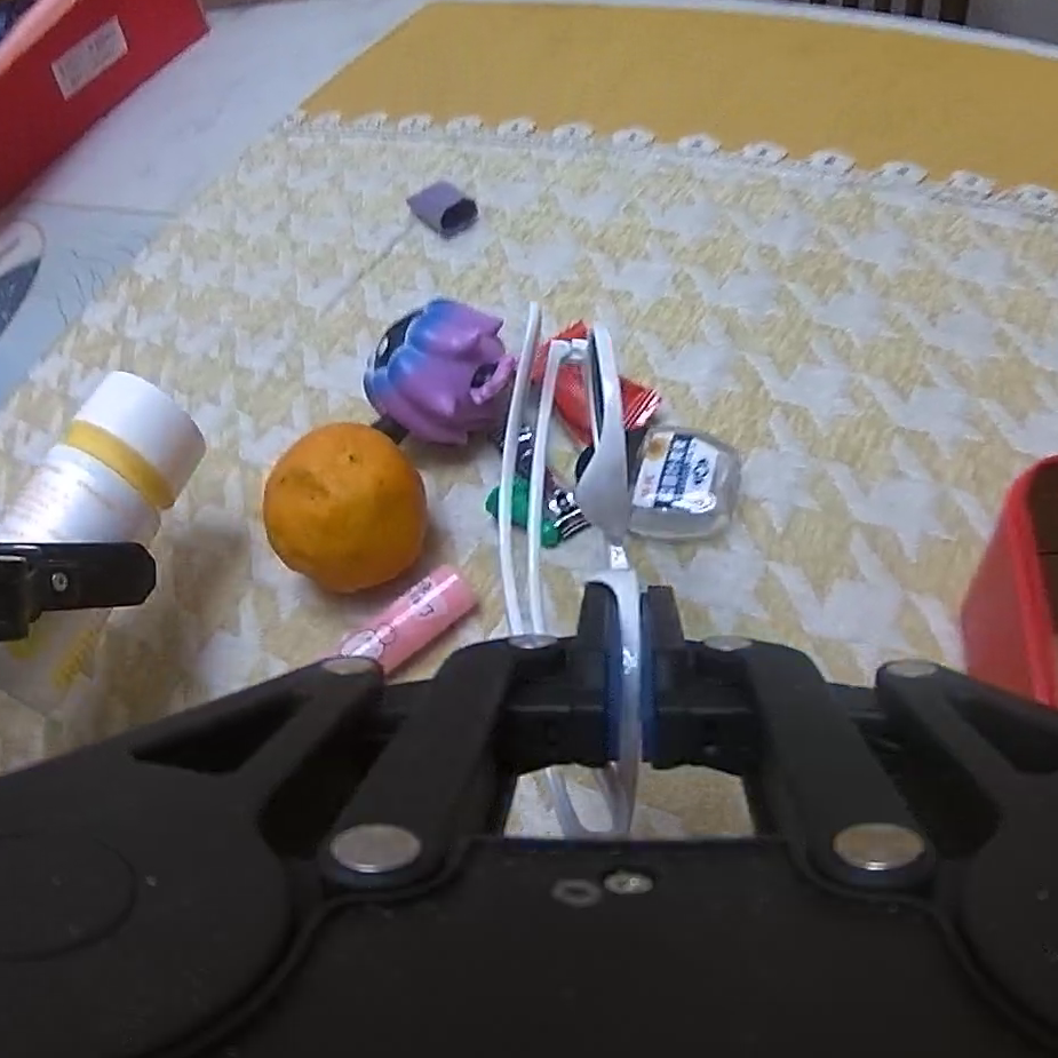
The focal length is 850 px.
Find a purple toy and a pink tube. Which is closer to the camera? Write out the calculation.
Purple toy: at (444, 368), depth ~ 28.2 cm
Pink tube: at (410, 614), depth ~ 24.7 cm
Depths: 24.7 < 28.2
Closer to the camera: pink tube
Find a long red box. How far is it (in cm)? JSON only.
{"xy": [78, 71], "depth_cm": 56.0}
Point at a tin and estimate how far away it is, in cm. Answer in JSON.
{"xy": [1016, 609], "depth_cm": 18.6}
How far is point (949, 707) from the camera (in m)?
0.08
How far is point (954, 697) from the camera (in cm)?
8.2
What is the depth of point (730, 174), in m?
0.41
